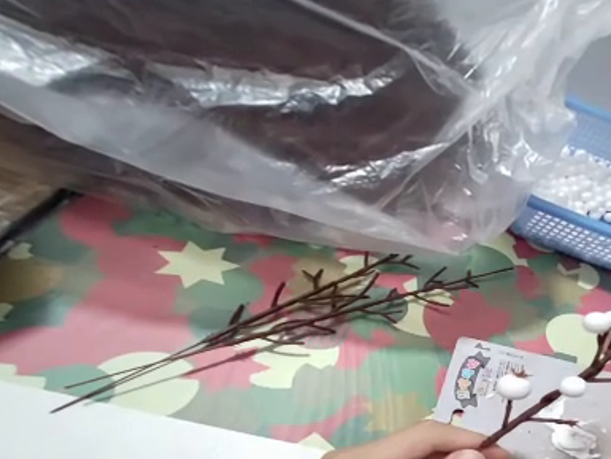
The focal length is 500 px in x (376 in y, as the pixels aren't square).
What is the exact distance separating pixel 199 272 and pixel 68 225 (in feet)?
0.240

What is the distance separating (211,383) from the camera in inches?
10.77

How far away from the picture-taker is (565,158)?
0.416 meters

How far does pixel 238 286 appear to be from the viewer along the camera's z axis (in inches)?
12.73

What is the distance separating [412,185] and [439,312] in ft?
0.404

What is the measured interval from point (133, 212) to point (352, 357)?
17.3cm

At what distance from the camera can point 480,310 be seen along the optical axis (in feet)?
1.029

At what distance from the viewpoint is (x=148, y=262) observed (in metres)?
0.331

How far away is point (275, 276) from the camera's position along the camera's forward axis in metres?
0.331

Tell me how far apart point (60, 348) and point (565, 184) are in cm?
36.8

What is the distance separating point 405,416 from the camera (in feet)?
0.830

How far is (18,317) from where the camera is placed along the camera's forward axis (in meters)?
0.300

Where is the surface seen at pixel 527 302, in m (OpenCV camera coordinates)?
(0.149, 0.061, 0.323)

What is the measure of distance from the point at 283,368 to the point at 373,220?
0.122 metres

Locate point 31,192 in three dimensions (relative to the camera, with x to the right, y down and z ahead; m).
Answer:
(-0.138, -0.019, 0.360)

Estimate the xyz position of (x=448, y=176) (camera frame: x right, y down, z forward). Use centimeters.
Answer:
(6.5, -3.4, 24.2)

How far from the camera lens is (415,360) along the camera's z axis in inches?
11.07
